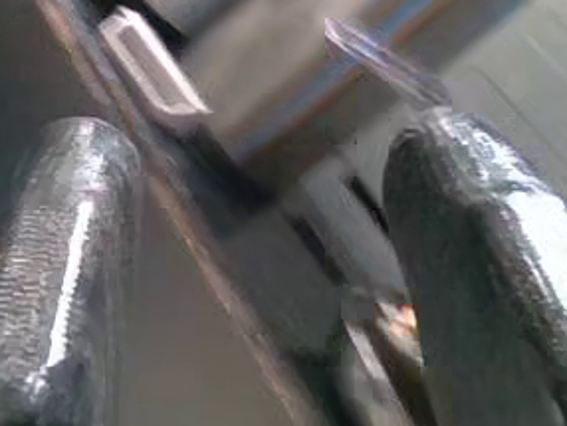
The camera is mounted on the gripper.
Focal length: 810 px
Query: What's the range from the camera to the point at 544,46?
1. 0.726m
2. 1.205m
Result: 1. 0.726m
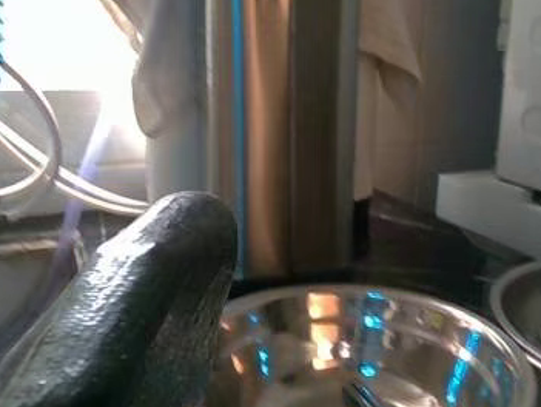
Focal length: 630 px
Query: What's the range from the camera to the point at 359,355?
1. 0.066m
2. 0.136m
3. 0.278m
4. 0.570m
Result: 3. 0.278m
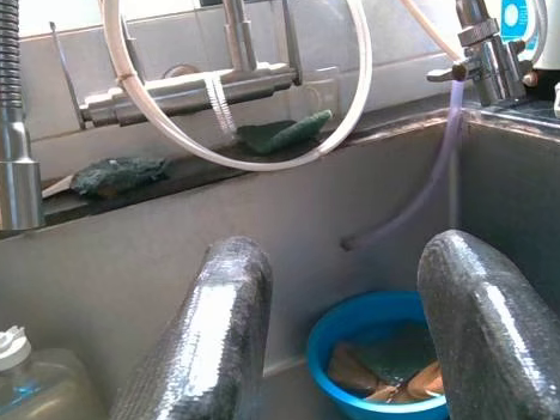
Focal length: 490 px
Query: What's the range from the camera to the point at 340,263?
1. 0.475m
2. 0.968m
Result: 1. 0.475m
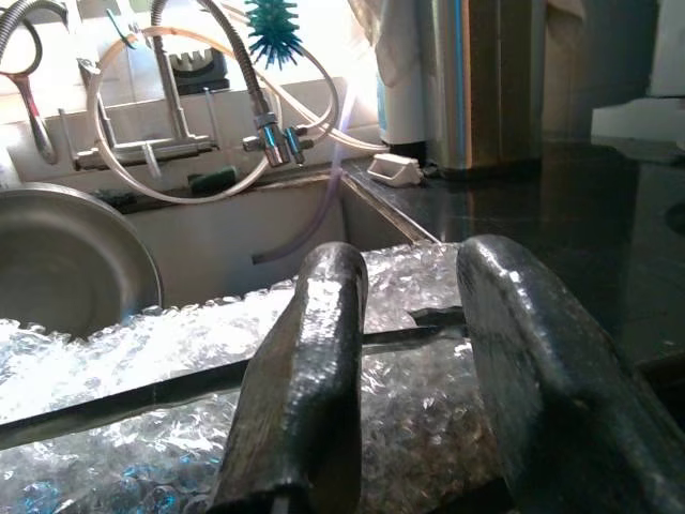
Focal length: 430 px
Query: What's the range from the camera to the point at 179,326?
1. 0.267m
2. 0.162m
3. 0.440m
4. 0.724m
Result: 2. 0.162m
